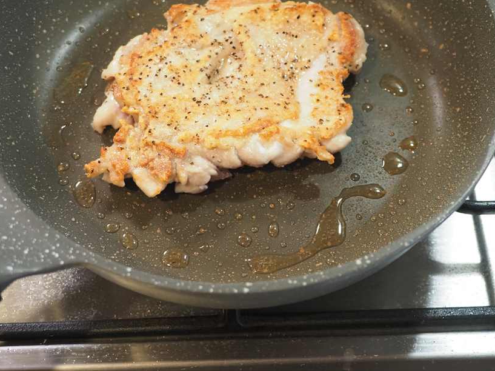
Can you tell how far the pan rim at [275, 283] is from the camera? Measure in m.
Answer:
0.42 metres
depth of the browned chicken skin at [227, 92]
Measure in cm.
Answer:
52 centimetres
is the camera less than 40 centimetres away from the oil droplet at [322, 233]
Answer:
nope
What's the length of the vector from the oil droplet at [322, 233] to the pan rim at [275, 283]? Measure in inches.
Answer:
3 inches
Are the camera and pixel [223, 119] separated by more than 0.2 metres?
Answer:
yep
